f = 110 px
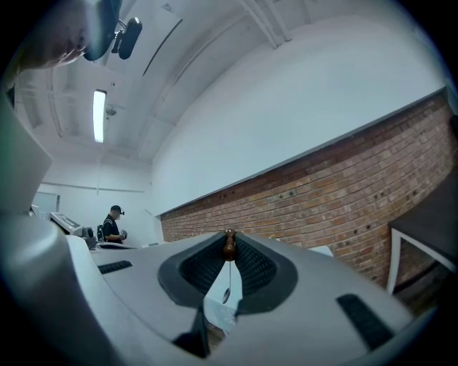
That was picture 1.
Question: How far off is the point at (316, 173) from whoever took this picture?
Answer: 64.8 cm

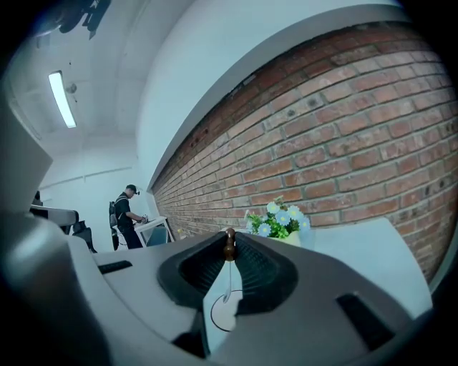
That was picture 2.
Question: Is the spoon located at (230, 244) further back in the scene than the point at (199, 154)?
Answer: No

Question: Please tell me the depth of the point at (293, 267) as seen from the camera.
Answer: 4.2 cm

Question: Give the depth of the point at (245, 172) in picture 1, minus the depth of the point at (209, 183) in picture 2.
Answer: 17.0 cm

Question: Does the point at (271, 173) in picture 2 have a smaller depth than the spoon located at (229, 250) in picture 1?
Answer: No

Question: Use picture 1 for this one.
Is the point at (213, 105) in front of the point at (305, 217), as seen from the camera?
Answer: No

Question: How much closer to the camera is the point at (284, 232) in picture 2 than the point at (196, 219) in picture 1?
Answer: 120.7 cm

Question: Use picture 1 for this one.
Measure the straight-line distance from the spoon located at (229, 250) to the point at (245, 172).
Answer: 79.9 cm

